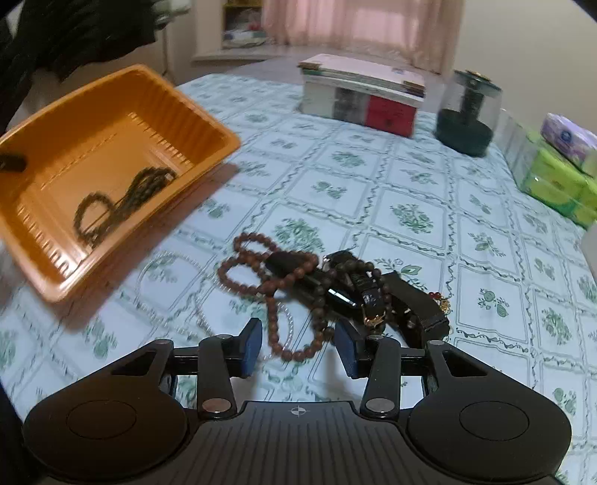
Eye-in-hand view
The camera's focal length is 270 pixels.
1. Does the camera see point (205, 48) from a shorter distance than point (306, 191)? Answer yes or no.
No.
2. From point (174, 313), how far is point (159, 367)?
About 0.136 m.
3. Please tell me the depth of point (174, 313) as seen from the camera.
About 0.194 m.
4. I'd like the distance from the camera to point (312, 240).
About 0.253 m.
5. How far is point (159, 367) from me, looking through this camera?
About 0.069 m.
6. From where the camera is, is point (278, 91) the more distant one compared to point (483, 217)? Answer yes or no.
Yes.
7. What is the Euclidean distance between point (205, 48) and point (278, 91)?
About 1.294 m.
